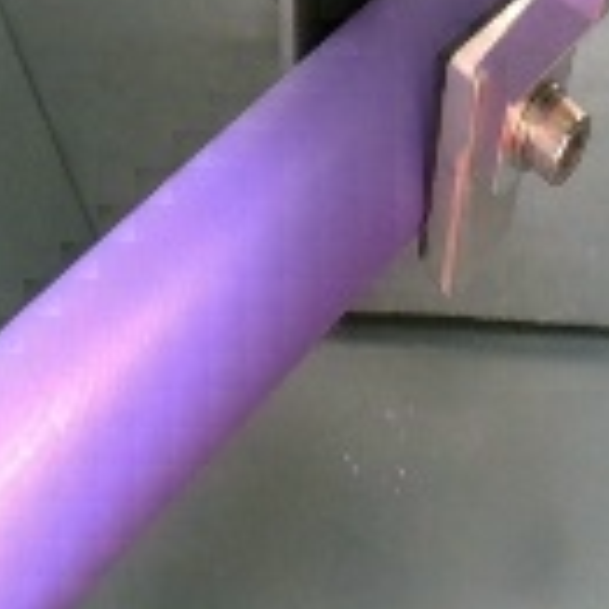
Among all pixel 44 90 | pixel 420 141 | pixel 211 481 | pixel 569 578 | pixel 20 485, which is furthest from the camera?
pixel 44 90

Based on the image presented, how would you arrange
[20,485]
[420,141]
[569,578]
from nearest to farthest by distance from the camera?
[20,485], [420,141], [569,578]

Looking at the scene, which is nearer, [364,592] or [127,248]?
[127,248]

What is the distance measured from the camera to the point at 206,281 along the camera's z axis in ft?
0.436

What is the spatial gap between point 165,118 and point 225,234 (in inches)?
7.78

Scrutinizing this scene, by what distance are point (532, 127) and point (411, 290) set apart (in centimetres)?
19.2

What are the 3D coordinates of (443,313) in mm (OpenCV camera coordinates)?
(62, 3, 322)

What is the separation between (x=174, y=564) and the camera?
0.289 meters

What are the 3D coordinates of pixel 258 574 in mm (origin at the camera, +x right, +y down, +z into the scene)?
(-18, 80, 286)

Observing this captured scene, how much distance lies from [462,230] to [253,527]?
0.176 m

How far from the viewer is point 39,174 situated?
31.5 centimetres

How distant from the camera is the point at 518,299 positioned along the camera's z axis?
1.045 feet

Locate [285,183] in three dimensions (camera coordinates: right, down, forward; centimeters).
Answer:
(-0.3, -1.7, 14.0)

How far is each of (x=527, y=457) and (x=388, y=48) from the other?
0.192 m

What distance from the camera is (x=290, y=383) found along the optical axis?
32.2 centimetres

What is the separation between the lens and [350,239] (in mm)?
145

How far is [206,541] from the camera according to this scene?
29.2 centimetres

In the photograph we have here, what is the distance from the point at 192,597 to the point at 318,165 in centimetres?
18.2

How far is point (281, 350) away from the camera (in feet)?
0.465

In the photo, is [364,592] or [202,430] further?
[364,592]

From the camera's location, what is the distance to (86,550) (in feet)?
0.415

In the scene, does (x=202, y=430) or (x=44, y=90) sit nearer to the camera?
(x=202, y=430)

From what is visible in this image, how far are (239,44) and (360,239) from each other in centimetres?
18.6
